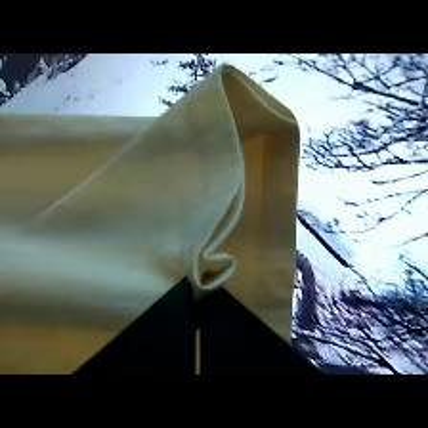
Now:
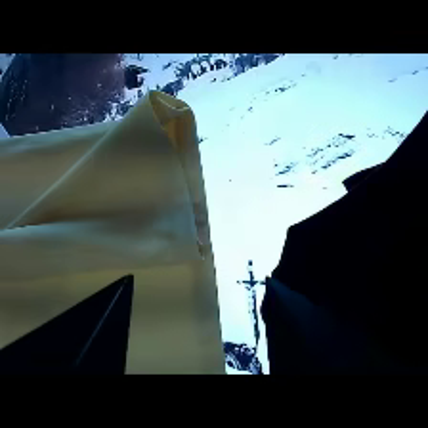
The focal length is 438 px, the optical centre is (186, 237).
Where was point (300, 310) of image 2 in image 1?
on the gripper
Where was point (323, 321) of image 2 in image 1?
on the gripper
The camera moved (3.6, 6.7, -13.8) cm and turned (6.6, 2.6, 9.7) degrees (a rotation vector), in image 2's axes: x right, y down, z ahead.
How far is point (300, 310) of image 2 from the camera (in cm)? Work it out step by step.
Match in image 1: it moves with the camera, so can't triangulate
Depth by eye ≈ 13.2 cm
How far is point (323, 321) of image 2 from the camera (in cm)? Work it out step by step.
Match in image 1: it moves with the camera, so can't triangulate
Depth by eye ≈ 12.4 cm
